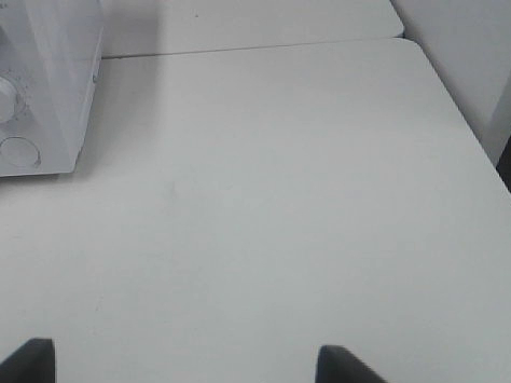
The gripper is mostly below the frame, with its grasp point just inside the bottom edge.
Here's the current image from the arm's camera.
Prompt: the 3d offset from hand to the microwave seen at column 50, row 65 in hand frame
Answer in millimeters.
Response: left by 111 millimetres, up by 46 millimetres and forward by 387 millimetres

